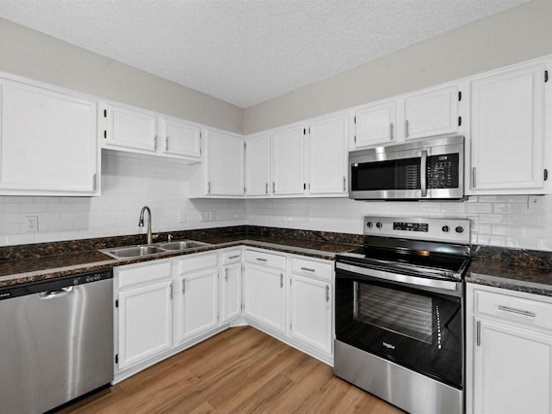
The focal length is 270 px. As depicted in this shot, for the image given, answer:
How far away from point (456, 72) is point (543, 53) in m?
0.47

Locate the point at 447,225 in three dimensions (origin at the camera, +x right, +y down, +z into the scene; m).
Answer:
(1.38, 0.15, 2.25)

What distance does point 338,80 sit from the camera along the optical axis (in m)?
2.77

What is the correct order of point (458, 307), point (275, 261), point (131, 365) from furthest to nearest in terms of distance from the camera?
point (275, 261)
point (131, 365)
point (458, 307)

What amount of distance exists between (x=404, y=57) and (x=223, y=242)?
2.42 meters

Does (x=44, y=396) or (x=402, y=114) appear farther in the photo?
(x=402, y=114)

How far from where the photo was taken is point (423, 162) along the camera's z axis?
2.07 metres

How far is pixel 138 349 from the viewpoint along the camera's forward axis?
216cm

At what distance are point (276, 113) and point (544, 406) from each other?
3.18 metres

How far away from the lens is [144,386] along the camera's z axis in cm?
206

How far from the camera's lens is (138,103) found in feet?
8.57

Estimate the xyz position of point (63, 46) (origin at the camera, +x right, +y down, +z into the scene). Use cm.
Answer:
(-171, -129, 215)

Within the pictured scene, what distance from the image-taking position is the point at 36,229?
212 cm

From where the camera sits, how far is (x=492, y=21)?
1.96 metres

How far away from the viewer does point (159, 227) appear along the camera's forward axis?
117 inches

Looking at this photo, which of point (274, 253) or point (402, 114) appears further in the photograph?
point (274, 253)

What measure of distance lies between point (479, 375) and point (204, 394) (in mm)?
1800

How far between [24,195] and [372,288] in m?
2.59

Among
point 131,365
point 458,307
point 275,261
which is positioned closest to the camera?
point 458,307

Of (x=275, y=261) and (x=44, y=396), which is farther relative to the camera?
(x=275, y=261)

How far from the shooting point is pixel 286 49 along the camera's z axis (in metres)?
2.32

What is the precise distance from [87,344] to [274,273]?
1576mm

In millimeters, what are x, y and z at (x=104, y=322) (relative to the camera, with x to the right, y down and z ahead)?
(-1241, 832, 1941)
